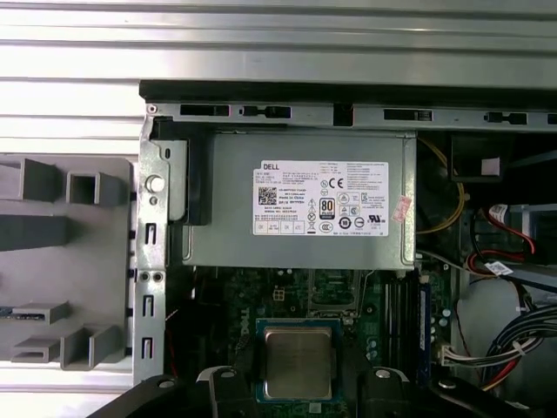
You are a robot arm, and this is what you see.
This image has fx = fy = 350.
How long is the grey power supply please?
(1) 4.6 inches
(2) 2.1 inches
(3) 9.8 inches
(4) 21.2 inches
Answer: 1
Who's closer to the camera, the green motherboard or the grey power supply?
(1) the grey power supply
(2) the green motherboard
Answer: 1
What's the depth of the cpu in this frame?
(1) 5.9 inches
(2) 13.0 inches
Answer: 1
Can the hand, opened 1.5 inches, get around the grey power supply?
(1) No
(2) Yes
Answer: 1
